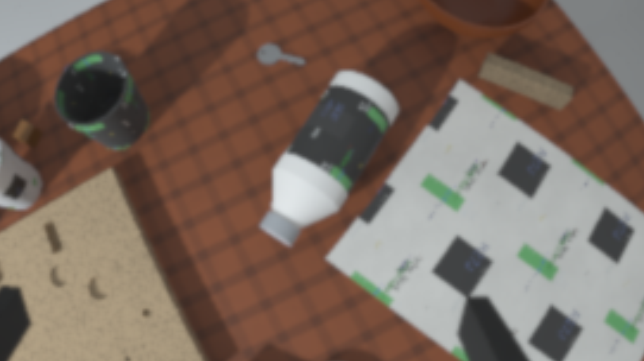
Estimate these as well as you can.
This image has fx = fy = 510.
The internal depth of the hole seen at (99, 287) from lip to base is 5 mm.
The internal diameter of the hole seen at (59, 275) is 20 mm.
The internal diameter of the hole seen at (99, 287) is 22 mm.
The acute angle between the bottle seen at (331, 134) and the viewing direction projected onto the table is 36 deg.
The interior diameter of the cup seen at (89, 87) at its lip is 67 mm.
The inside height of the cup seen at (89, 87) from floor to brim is 71 mm.
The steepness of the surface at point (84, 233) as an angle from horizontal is 0 deg.
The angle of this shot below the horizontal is 74 deg.
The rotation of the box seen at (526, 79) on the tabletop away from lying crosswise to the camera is 24 deg.
